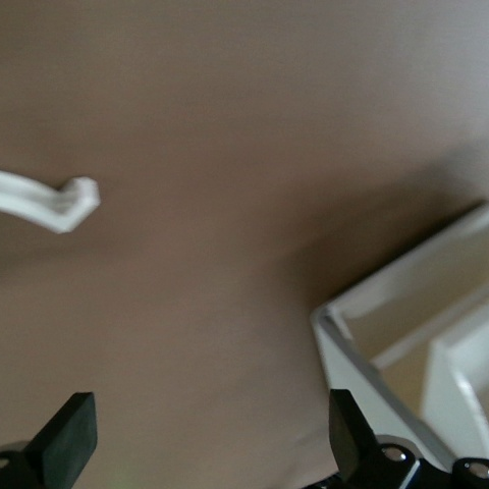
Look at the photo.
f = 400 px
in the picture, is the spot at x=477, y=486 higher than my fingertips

no

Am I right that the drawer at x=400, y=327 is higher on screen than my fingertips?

yes

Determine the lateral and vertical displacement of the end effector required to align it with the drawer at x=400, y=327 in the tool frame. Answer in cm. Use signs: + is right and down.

(+18.3, +4.5)

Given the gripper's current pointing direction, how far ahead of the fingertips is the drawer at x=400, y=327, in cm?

25.6

